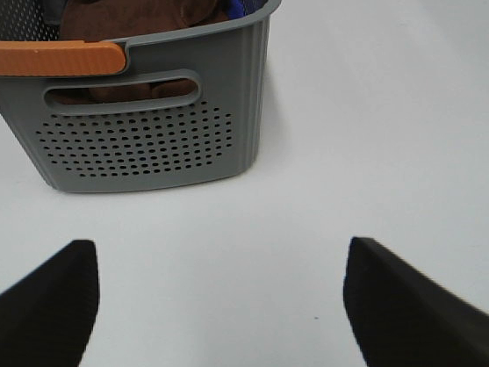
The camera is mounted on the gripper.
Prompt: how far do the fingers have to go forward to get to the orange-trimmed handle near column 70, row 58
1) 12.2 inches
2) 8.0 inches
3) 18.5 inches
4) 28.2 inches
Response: 2)

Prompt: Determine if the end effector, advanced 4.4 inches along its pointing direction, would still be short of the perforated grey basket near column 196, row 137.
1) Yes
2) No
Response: 1)

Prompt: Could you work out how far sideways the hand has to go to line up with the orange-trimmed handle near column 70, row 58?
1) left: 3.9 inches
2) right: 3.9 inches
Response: 1)

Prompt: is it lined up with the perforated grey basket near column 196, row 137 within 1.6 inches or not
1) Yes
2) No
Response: 2)

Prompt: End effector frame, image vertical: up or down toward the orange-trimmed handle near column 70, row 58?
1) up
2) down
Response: 1)

